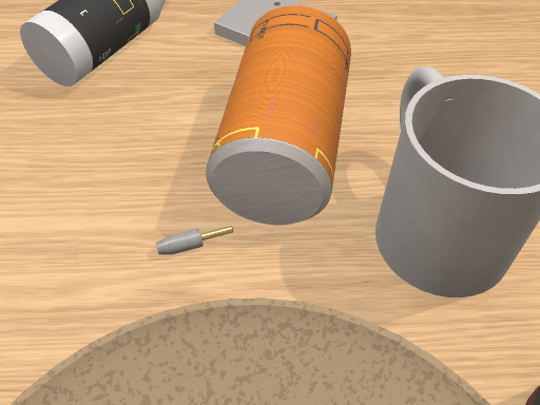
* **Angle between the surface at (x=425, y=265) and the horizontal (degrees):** 90
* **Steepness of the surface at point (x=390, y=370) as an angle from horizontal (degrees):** 29
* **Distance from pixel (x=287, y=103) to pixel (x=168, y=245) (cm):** 9.6
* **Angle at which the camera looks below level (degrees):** 52
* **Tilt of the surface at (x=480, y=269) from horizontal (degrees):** 90
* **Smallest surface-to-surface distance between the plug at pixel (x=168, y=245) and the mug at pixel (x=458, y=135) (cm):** 7.9
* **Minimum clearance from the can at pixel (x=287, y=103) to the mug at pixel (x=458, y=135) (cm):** 2.7
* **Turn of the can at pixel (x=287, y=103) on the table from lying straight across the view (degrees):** 80
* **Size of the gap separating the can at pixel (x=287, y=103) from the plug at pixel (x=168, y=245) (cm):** 0.7
